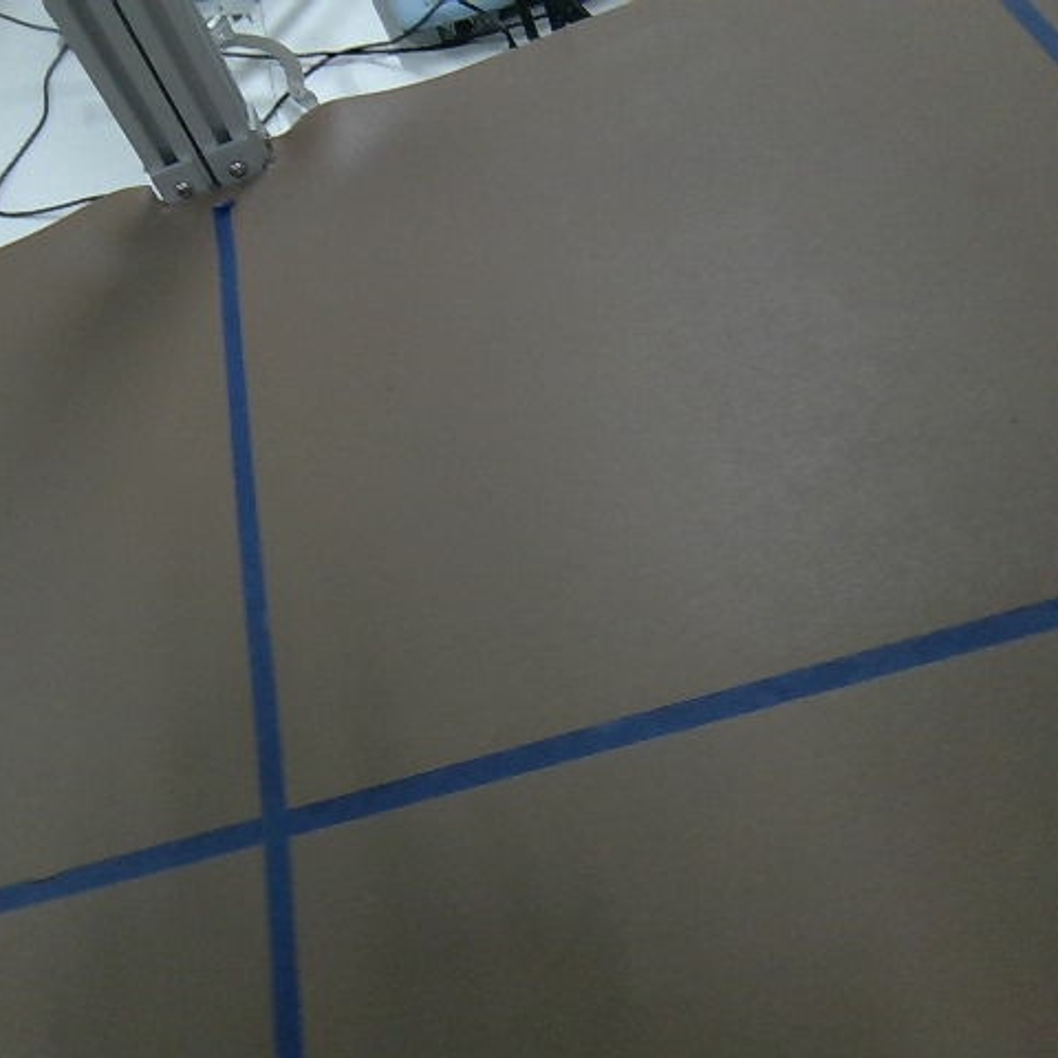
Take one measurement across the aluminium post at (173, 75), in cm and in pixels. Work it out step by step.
Real size ≈ 6.7 cm
Endpoints: (110, 113), (218, 49)
Size in pixels = √((218 - 110)² + (113 - 49)²) = 126 px
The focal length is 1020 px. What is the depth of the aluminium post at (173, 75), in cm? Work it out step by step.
Distance from the camera = focal length × real size / size in pixels = 1020 × 6.7 / 126 = 54.2 cm
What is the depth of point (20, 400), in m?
0.561
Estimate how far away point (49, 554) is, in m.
0.491
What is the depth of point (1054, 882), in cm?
29.3
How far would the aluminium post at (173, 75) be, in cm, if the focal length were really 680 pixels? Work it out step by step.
Distance from the camera = focal length × real size / size in pixels = 680 × 6.7 / 126 = 36.2 cm
